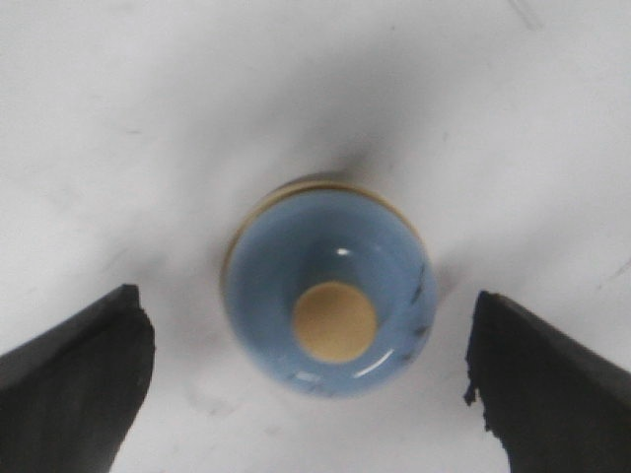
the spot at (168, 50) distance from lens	0.145 m
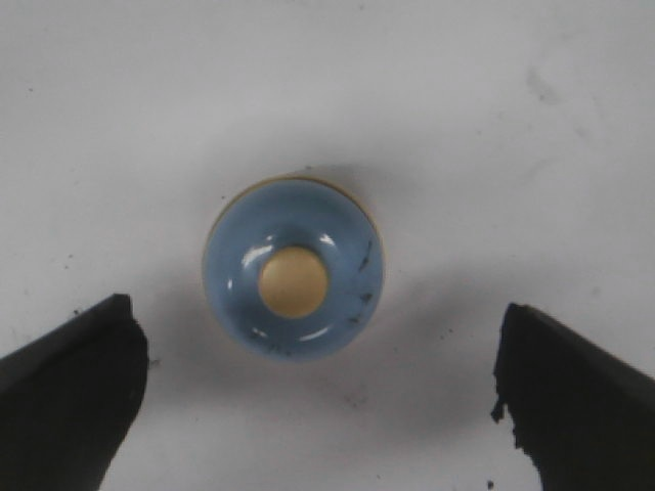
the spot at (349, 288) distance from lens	0.158 m
